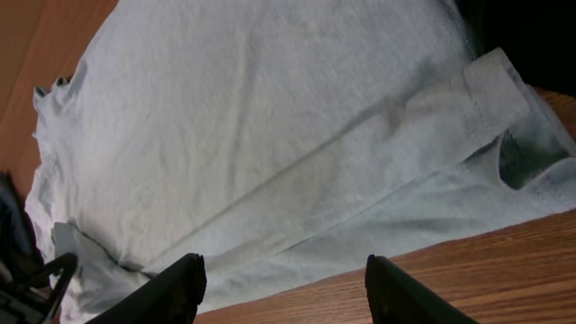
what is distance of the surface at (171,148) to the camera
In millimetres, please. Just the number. 291
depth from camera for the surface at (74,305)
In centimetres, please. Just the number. 46.0
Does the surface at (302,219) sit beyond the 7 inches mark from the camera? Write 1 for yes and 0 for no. 1
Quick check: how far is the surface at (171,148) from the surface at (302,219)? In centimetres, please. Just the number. 15.7
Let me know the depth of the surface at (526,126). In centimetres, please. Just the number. 13.7
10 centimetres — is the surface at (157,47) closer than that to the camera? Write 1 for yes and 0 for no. 0
